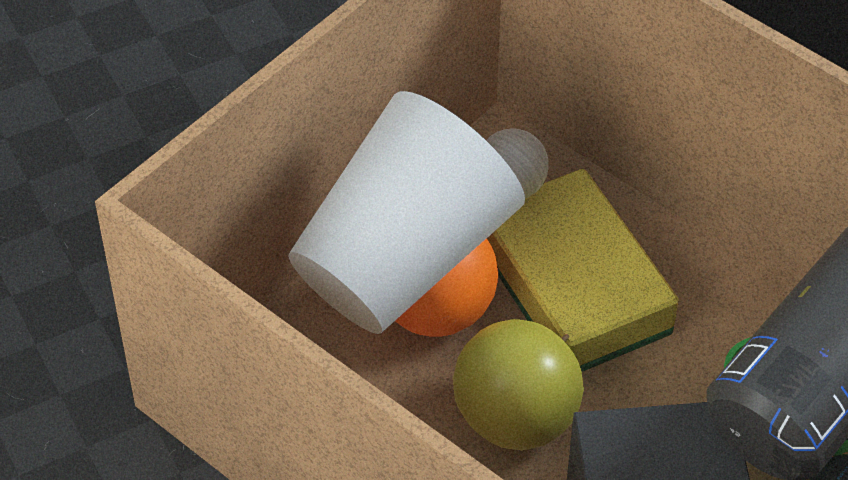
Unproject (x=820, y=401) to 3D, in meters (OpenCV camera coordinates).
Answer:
(0.177, 0.072, 0.900)

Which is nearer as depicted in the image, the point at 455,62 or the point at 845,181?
the point at 845,181

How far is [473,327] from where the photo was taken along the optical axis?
110.2 cm

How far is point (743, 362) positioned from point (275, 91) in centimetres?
26.8

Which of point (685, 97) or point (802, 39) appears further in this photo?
point (802, 39)

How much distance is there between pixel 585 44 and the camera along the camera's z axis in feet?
3.647

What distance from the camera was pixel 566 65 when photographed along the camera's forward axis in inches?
44.71

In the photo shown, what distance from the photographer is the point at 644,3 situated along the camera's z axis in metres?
1.055

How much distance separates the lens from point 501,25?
1.155m

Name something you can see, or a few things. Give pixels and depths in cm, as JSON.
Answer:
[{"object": "cup", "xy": [404, 212], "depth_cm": 98.0}]

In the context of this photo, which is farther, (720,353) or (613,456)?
(720,353)

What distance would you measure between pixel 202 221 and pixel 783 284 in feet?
1.086

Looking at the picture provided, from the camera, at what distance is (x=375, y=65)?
1066 mm

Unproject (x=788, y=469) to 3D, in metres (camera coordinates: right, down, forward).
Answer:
(0.166, 0.105, 0.918)

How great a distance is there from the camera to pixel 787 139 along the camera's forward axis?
104.4 centimetres

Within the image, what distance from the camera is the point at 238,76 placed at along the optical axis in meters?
1.224

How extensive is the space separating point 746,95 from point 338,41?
0.699ft
